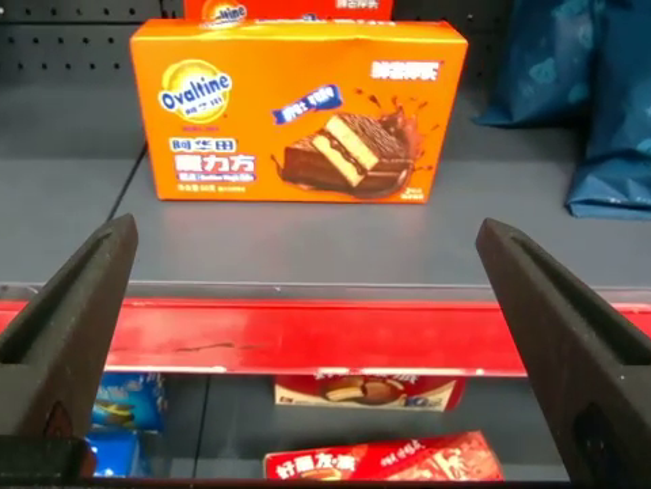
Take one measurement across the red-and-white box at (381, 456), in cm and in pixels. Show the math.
True size: about 25.8 cm
Endpoints: (266, 456), (495, 456)
Apparent size = 495 - 266 = 229 px
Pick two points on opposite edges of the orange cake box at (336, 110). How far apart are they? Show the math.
True size: about 18.8 cm
Endpoints: (143, 108), (449, 112)
Apparent size = sqrt((449 - 143)^2 + (112 - 108)^2) = 306 px
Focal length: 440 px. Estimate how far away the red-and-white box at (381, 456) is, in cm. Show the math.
Distance from the camera = focal length * true size / apparent size = 440 * 25.8 / 229 = 49.6 cm
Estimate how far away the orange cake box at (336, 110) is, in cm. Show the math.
Distance from the camera = focal length * true size / apparent size = 440 * 18.8 / 306 = 27.0 cm
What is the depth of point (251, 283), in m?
0.25
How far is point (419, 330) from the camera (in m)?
0.24
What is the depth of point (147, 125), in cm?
28.1
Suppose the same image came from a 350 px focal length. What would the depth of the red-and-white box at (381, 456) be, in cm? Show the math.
Distance from the camera = focal length * true size / apparent size = 350 * 25.8 / 229 = 39.4 cm
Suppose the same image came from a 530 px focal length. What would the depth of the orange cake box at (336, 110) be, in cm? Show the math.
Distance from the camera = focal length * true size / apparent size = 530 * 18.8 / 306 = 32.6 cm
